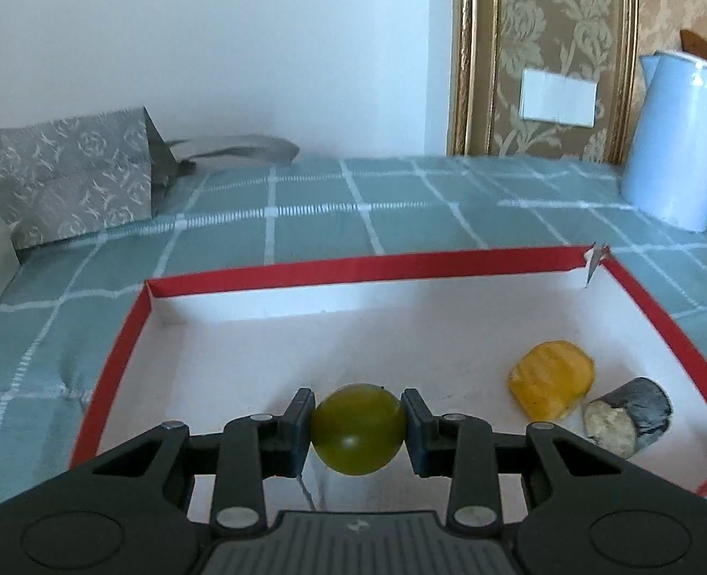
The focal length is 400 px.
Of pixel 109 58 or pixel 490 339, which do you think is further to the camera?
pixel 109 58

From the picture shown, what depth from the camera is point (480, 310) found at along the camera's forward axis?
250 mm

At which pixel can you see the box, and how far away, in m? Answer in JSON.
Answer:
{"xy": [112, 363], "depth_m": 0.173}

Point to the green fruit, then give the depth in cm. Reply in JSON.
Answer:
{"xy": [359, 428], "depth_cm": 12.2}

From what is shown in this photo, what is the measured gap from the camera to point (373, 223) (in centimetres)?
36.5

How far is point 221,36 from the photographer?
0.54m

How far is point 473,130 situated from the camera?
1.976 feet

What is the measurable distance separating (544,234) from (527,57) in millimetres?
401

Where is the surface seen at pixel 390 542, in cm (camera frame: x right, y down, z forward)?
(0.6, 3.9, 5.3)

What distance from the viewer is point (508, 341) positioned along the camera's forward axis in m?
0.23

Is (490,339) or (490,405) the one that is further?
(490,339)

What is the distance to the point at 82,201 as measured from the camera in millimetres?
339

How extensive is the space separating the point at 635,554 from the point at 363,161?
1.693 ft

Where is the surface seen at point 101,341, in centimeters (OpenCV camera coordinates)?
(-16.6, 3.4, 23.0)

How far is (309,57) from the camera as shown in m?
0.58

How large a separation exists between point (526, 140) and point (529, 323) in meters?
0.52

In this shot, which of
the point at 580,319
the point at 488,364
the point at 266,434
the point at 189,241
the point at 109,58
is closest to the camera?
the point at 266,434

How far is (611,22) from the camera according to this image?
52.3 centimetres

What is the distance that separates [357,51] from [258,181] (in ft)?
1.06
